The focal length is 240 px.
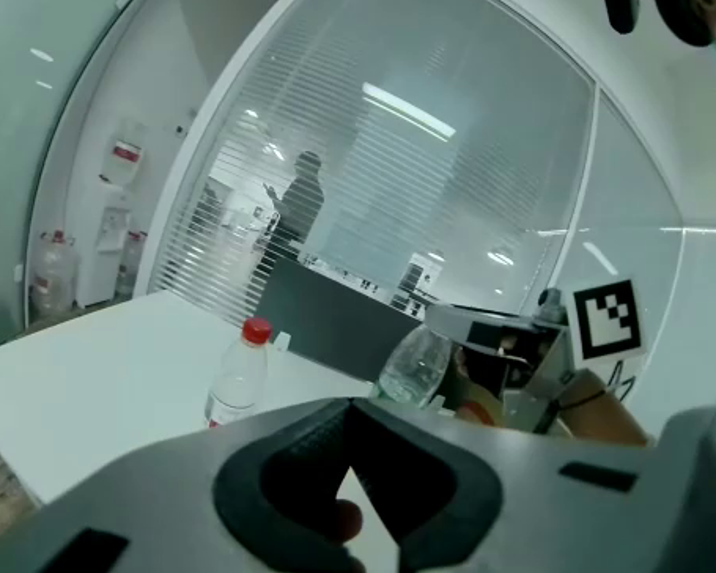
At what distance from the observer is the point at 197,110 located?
160.6 cm

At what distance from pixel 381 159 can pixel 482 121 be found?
38.7cm

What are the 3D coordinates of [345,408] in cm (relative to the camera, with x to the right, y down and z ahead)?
(-0.5, 5.3, 9.7)

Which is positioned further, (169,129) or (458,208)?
(169,129)

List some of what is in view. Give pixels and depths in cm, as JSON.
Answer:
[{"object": "held bottle", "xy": [414, 369], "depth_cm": 23.5}]

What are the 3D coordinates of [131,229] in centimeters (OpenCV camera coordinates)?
(-186.0, -46.4, 145.6)

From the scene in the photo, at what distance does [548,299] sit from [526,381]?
0.263ft

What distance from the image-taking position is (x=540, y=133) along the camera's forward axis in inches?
26.40

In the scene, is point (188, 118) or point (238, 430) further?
point (188, 118)

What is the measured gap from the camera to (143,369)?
12.75 inches

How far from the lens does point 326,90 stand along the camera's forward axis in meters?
0.595

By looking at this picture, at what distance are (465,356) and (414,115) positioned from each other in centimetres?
72.6

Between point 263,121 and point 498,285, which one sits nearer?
point 263,121

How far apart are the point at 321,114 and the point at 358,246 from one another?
0.422 meters

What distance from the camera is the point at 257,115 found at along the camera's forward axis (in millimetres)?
590

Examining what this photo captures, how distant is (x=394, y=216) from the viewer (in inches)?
27.46

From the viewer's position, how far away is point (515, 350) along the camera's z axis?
0.181 m

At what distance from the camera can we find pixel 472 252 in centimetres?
73.7
